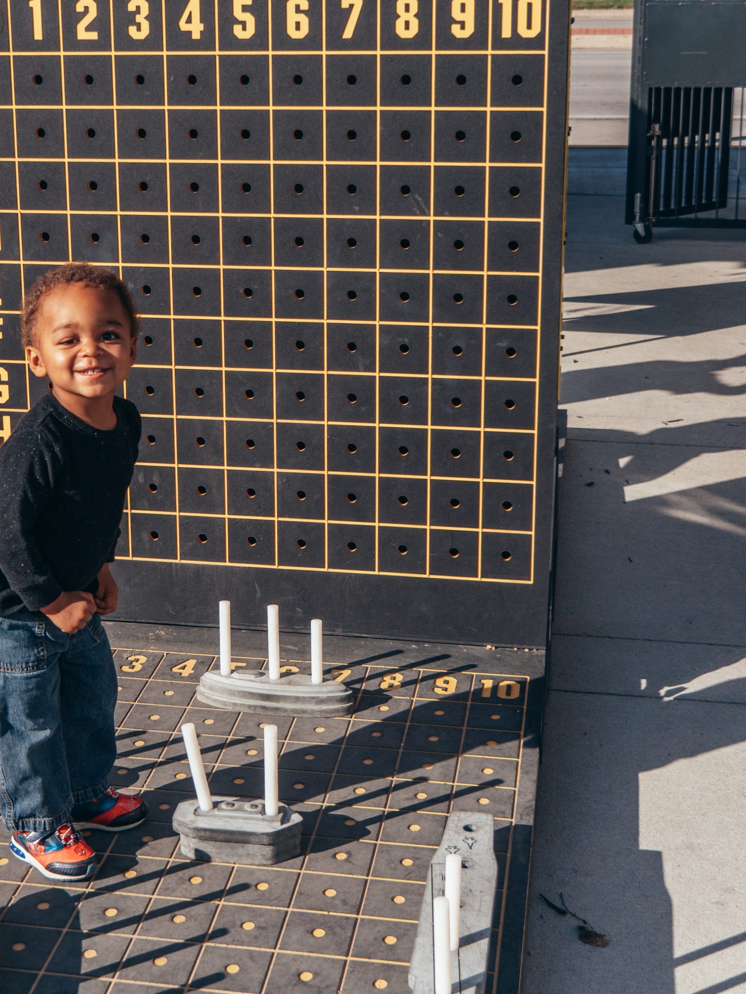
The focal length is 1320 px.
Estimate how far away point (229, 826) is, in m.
3.254
